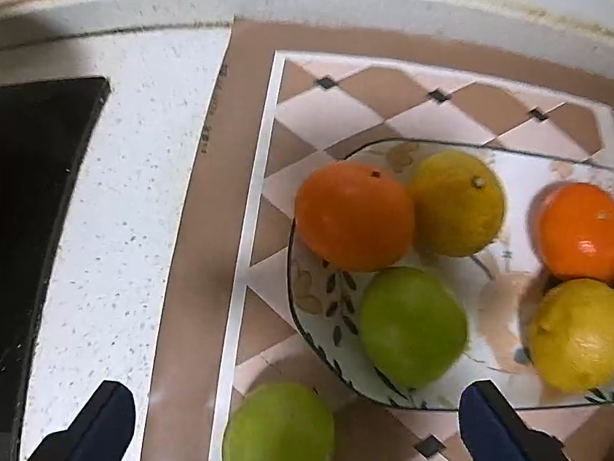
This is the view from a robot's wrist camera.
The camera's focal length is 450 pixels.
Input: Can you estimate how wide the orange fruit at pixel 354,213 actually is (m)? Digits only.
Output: 0.060
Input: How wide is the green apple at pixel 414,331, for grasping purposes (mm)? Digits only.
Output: 58
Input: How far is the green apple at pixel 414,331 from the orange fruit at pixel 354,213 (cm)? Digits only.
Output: 6.2
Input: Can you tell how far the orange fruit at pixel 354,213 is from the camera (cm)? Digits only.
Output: 20.8
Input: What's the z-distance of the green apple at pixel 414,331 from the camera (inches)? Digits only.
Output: 7.9
